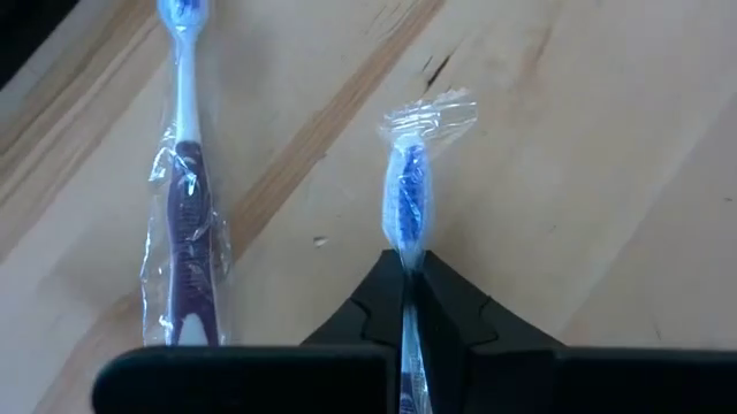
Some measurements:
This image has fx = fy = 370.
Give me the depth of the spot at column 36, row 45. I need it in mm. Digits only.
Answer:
100
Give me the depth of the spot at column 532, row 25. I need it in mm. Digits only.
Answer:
101
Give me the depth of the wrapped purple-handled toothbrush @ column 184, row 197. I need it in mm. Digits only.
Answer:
99
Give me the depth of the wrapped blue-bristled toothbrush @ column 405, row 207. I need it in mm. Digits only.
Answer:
97
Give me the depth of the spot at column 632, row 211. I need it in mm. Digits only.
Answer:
98
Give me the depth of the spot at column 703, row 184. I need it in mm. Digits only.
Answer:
98
